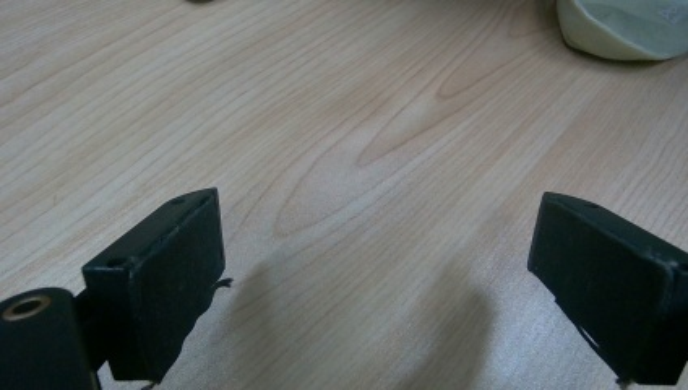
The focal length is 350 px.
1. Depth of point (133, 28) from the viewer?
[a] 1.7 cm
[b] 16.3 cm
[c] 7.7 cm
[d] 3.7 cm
[b]
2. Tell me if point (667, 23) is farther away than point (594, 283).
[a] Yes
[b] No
[a]
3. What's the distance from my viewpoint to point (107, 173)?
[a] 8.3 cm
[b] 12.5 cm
[b]
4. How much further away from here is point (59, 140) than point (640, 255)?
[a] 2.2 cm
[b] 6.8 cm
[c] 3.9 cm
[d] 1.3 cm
[b]
